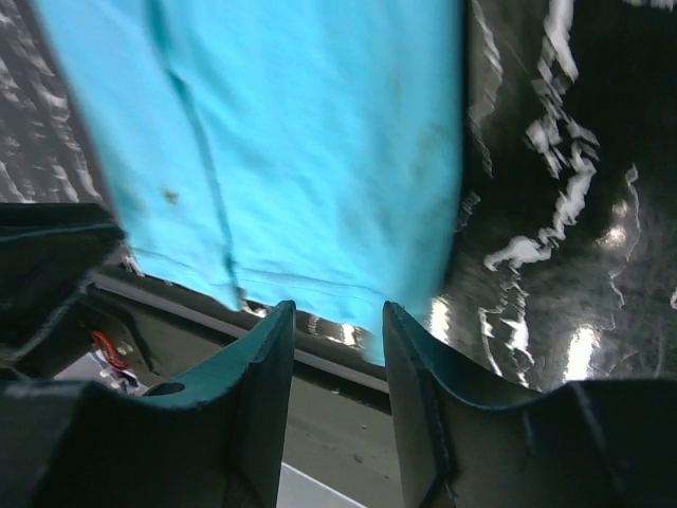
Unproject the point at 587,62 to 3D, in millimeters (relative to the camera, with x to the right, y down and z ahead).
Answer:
(66, -53, 110)

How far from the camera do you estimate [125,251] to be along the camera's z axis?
315 mm

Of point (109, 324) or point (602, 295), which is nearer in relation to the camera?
point (602, 295)

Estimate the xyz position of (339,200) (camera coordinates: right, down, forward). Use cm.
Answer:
(-0.2, -2.4, 17.3)

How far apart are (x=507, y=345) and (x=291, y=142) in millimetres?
123

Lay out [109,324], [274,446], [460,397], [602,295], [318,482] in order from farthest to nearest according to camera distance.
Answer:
[109,324] → [318,482] → [602,295] → [274,446] → [460,397]

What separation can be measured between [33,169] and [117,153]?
14.9 cm

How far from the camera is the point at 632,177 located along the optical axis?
0.118m

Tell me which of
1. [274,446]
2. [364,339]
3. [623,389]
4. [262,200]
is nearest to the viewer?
[623,389]

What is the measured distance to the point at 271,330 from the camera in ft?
0.373

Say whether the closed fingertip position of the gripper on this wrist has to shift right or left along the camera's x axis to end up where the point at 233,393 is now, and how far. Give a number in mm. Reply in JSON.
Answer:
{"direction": "left", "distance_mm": 17}

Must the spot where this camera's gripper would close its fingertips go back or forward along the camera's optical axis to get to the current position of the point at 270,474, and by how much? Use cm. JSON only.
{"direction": "back", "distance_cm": 5.0}

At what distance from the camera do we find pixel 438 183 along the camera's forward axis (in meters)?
0.146

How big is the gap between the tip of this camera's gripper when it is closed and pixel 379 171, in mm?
55

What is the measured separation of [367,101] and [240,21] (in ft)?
0.192

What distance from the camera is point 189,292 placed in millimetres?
300

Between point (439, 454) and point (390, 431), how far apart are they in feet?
0.630

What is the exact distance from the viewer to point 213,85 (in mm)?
176

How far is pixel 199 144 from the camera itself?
0.196m

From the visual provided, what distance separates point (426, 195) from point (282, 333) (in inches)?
2.87

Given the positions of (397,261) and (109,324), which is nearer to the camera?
(397,261)

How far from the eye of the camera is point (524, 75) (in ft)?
0.392

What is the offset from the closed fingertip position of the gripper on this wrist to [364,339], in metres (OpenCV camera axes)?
(0.013, 0.023, 0.068)

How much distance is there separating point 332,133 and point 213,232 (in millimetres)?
101

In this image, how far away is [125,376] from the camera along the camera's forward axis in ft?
1.497

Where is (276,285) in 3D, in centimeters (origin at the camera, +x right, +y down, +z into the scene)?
(-3.5, 1.4, 22.0)

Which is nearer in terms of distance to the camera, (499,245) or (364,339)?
(499,245)
